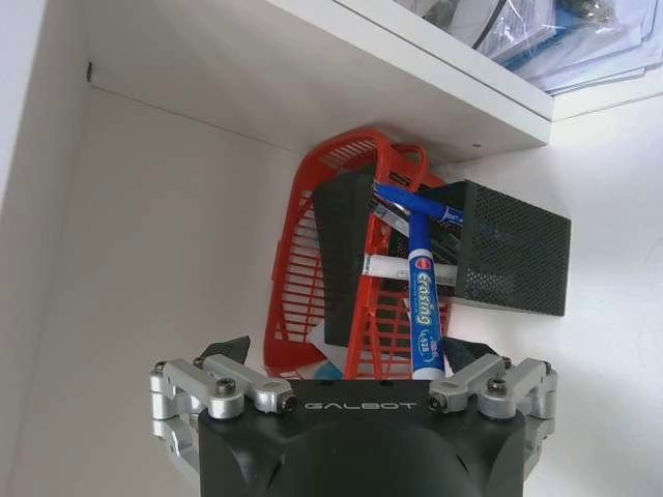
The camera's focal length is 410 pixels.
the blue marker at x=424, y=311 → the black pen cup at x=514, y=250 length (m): 0.075
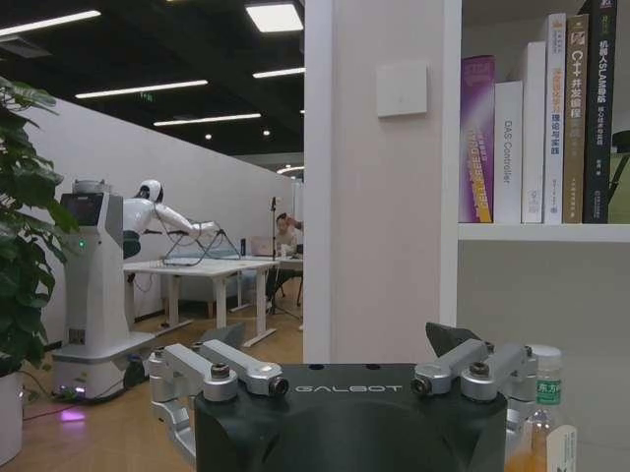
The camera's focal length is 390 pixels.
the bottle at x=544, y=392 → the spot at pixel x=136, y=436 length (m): 2.092
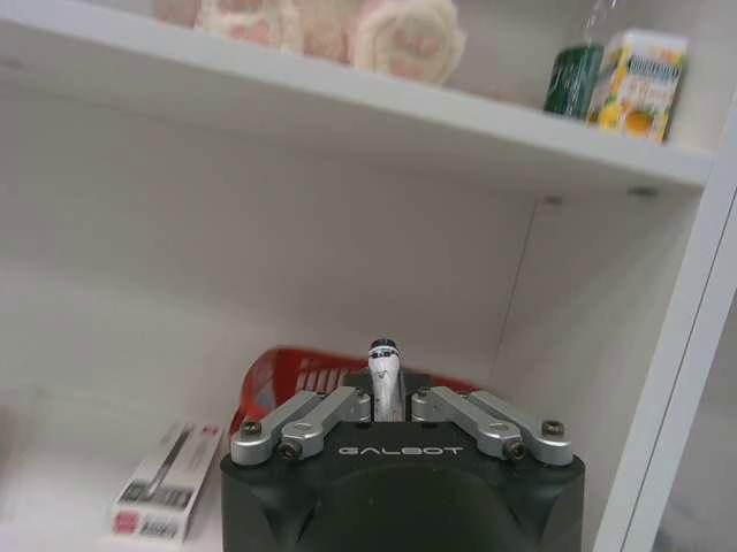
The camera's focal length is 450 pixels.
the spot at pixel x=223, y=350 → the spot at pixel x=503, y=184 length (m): 0.341
